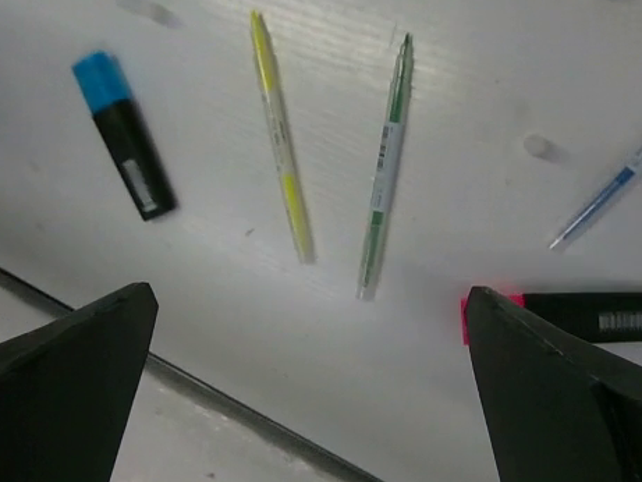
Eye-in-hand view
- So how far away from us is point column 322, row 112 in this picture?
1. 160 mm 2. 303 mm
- 2
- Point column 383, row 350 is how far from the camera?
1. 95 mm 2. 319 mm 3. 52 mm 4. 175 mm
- 2
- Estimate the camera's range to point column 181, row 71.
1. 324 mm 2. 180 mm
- 1
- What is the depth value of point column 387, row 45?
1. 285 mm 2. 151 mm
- 1
